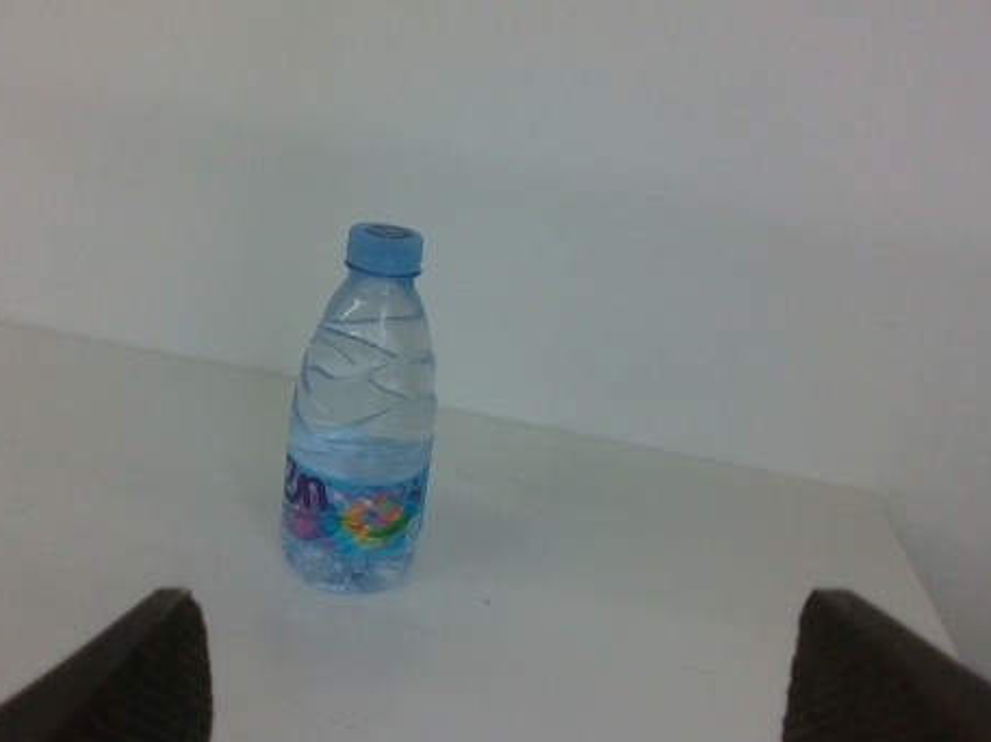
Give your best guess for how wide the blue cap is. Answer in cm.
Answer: Around 3.1 cm across.
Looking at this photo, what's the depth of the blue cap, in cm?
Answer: Looks like 40.7 cm.
